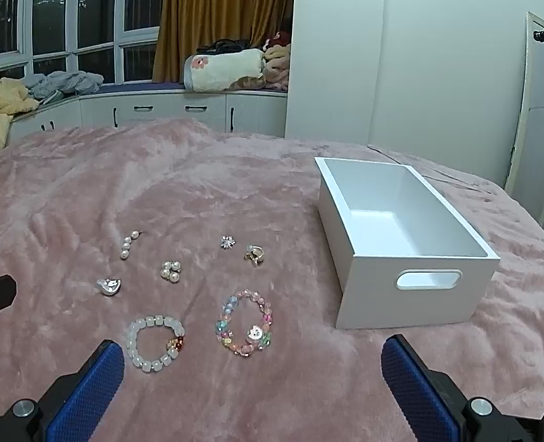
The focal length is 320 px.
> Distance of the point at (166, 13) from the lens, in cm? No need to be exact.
188cm.
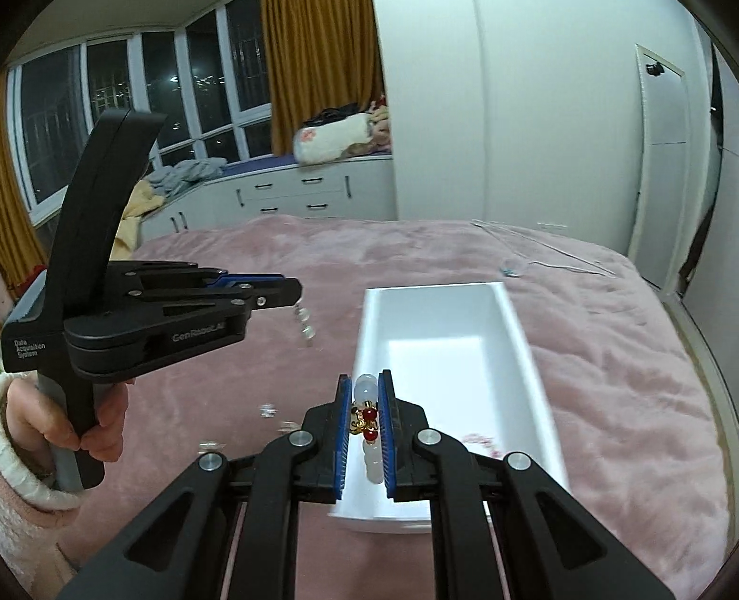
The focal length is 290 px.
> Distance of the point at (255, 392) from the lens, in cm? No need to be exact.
37cm.
